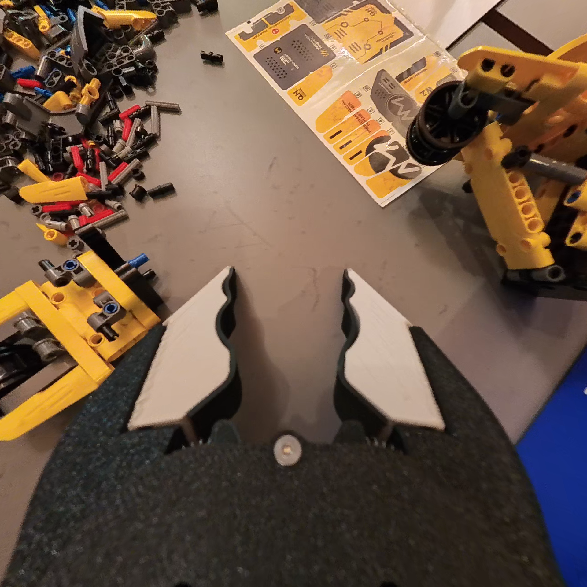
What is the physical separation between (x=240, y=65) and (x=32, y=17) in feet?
0.494

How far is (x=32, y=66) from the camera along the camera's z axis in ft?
0.583

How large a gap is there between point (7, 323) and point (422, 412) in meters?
0.216

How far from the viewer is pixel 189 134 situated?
0.175 meters

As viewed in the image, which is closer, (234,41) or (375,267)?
(375,267)

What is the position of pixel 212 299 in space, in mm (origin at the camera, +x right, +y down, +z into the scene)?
(-35, 3, 105)

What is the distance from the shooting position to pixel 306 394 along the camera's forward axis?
13.9cm

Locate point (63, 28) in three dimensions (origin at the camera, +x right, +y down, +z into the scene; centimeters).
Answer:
(-17.2, -19.7, 18.4)

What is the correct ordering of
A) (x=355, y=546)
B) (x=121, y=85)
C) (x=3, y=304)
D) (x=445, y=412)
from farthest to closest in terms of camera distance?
(x=121, y=85) > (x=3, y=304) > (x=445, y=412) > (x=355, y=546)

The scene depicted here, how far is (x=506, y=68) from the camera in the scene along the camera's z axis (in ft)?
0.328

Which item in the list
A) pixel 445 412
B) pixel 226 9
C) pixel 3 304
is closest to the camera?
pixel 445 412

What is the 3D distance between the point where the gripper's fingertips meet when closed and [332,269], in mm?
25

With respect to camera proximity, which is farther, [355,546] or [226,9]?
[226,9]

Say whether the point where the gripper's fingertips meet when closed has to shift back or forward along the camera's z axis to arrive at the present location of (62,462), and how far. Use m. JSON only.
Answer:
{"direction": "back", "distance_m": 0.100}

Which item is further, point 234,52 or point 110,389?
point 234,52

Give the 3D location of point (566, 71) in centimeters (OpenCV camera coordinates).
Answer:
(10.2, -8.3, 9.2)

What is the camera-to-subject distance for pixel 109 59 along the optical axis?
17.8cm

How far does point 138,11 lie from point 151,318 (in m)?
0.239

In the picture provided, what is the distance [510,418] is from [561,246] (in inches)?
3.75

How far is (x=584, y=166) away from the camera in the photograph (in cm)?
12.3

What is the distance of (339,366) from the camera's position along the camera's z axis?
0.254 ft

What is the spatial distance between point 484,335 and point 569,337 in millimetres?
51

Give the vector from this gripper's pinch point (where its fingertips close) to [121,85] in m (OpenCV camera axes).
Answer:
(-0.125, -0.136, 0.025)

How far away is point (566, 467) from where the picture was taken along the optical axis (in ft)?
0.349

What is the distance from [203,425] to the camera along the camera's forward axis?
0.212ft

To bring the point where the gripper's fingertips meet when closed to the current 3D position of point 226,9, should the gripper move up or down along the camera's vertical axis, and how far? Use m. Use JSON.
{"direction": "up", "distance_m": 0.219}

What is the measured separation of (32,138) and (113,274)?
0.131 meters
